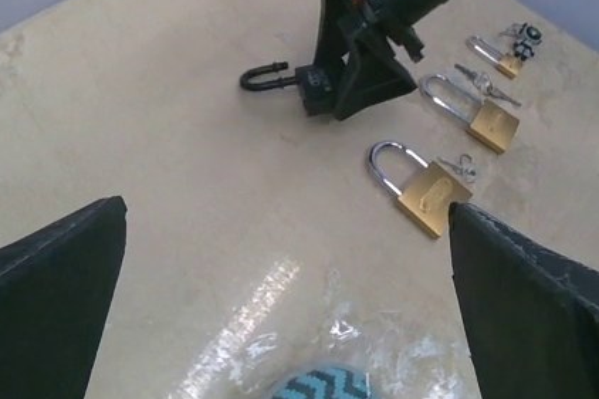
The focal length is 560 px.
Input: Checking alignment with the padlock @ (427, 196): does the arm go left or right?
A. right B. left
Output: A
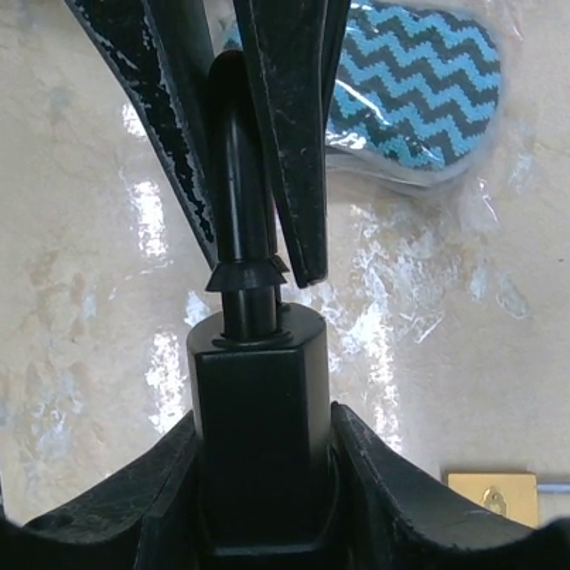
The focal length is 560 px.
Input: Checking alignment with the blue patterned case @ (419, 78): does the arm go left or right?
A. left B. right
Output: B
